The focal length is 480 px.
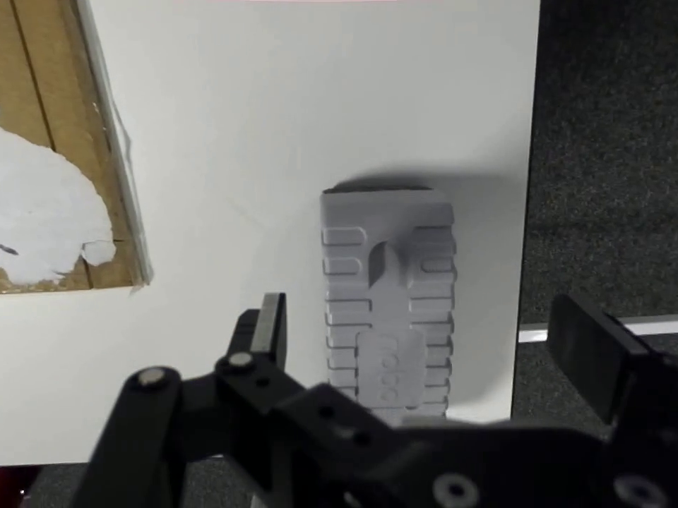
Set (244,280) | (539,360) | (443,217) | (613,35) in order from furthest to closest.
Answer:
(539,360) → (613,35) → (244,280) → (443,217)

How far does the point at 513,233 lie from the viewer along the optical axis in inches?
9.49

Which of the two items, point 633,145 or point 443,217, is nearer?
point 443,217

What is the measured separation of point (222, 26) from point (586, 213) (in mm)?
975

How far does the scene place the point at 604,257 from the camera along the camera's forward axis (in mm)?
1044

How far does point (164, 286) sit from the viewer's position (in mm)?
254

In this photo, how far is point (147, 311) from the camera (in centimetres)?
25.9

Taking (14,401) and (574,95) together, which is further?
(574,95)

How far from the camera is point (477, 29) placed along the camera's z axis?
0.206 meters

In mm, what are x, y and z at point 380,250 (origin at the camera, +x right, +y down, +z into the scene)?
(17, -1, 195)

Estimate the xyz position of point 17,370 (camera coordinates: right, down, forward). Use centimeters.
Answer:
(-18.6, 6.7, 27.4)

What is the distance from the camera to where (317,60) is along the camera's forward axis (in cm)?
21.1

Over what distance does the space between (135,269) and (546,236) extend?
94.9cm

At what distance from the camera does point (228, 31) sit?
8.15 inches

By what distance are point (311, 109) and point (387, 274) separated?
84 millimetres

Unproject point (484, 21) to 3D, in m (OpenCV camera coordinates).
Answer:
(0.061, -0.098, 0.205)

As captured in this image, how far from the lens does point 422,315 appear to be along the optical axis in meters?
0.197

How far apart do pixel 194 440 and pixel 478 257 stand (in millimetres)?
179

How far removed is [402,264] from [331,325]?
0.128ft

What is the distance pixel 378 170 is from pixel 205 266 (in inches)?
3.99

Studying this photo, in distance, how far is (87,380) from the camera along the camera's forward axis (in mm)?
277

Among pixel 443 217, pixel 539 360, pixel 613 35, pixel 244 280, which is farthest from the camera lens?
pixel 539 360

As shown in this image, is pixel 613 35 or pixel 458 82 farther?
pixel 613 35
